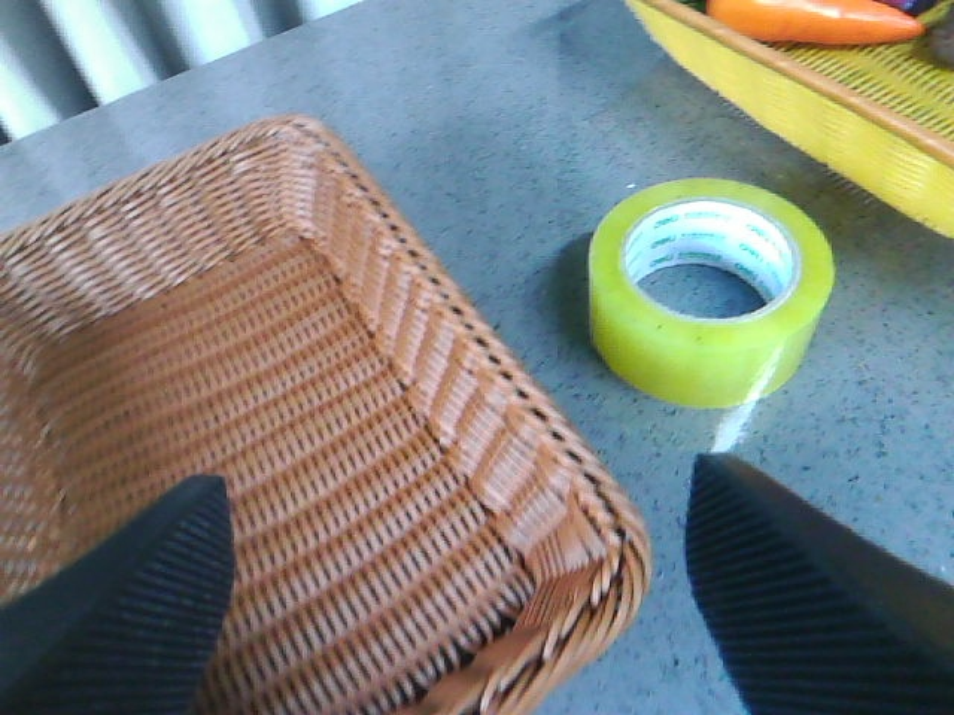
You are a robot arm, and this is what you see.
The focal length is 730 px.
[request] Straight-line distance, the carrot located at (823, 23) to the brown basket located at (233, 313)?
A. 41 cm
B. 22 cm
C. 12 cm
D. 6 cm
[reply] A.
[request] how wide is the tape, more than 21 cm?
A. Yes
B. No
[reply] B.
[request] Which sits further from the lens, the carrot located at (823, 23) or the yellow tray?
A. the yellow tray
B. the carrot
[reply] B.
